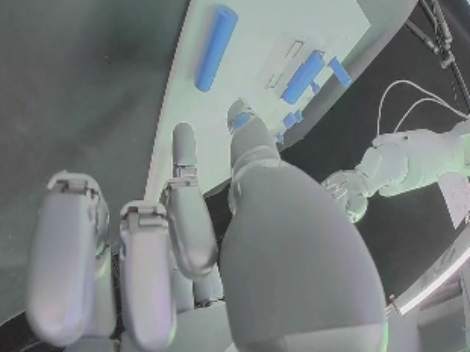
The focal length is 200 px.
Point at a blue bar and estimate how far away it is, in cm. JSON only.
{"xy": [214, 47], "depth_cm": 11.4}
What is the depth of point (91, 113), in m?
0.110
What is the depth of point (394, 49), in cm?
53.6
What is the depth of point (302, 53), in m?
0.187
